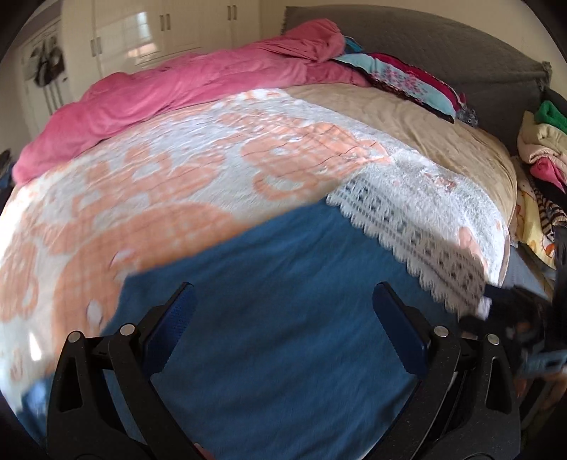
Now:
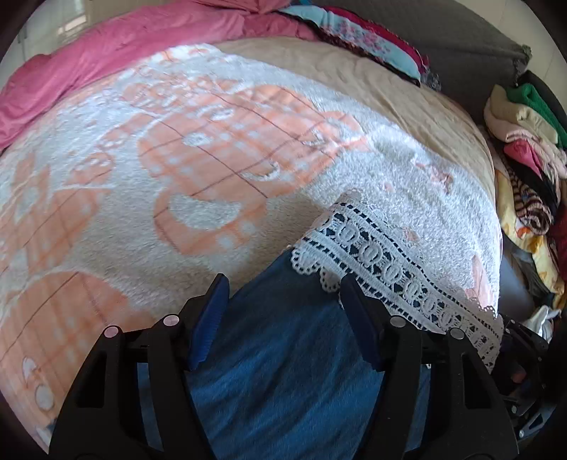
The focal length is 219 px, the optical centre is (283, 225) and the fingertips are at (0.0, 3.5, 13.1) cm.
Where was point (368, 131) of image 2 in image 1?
[390, 153]
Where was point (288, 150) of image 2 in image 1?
[333, 160]
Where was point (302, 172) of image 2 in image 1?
[340, 171]
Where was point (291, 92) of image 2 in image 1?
[339, 128]
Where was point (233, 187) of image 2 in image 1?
[300, 175]
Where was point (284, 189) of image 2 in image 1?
[329, 178]
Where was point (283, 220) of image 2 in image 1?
[325, 189]
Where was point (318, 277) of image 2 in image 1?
[339, 208]
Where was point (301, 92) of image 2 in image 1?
[346, 128]
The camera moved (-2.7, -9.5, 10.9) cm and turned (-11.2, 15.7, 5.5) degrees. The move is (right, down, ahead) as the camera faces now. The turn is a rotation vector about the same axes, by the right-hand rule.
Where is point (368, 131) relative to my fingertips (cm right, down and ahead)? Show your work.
In image 1: (390, 153)
Lens distortion: too large to triangulate
Depth by eye: about 24.2 cm
Right of the camera: about 10.6 cm
Down from the camera: about -11.9 cm
Offset = (right, down, depth) - fingertips = (10.6, -11.9, 24.2) - (0.0, 3.5, 13.1) = (10.6, -15.4, 11.1) cm
Would the fingertips close on that exact spot? no
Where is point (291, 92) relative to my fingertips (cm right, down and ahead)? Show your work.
In image 1: (339, 128)
Lens distortion: too large to triangulate
Depth by eye: about 24.9 cm
Right of the camera: about 1.0 cm
Down from the camera: about -17.4 cm
Offset = (right, down, depth) - fingertips = (1.0, -17.4, 24.9) - (0.0, 3.5, 13.1) = (1.0, -20.9, 11.8) cm
Would the fingertips close on that exact spot? no
